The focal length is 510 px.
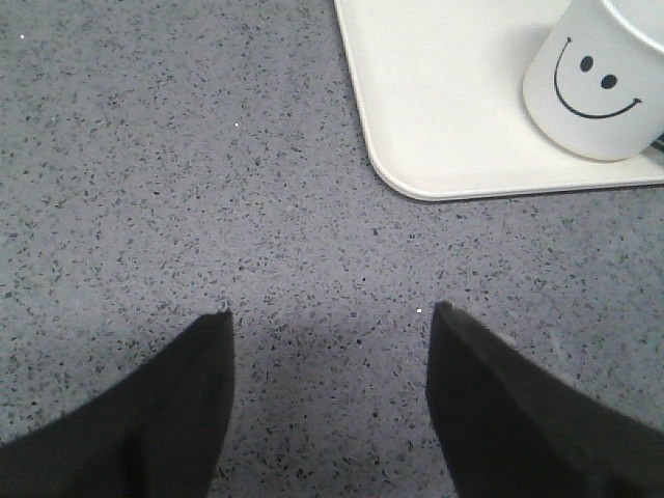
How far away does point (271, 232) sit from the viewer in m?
0.260

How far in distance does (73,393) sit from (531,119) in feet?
0.949

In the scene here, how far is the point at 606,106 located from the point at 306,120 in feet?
0.529

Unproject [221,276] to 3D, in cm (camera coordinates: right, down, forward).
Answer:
(-5.4, 2.4, 24.5)

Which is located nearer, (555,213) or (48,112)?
(48,112)

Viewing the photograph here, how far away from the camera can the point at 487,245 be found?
27.6 cm

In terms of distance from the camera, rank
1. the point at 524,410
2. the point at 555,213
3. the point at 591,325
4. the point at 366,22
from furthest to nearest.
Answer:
the point at 366,22 > the point at 555,213 > the point at 591,325 > the point at 524,410

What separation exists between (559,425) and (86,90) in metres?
0.286

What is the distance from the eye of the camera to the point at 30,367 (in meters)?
0.216

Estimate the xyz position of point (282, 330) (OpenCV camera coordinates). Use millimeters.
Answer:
(-24, 49, 238)

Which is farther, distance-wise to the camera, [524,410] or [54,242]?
[54,242]

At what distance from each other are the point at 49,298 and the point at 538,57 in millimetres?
284

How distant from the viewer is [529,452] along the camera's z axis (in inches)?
2.92

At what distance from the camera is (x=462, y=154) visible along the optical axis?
0.983 ft

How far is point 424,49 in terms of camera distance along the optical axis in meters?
0.334

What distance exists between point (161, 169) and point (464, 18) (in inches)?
9.03

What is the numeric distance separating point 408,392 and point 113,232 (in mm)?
159

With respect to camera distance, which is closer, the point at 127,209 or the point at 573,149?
the point at 127,209

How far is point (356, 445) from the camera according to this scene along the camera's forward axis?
22.1 centimetres

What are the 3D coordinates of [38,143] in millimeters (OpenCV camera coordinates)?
(-150, -42, 262)

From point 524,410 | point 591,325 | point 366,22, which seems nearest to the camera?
point 524,410

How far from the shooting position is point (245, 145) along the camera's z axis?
0.281m

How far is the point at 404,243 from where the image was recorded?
269 mm
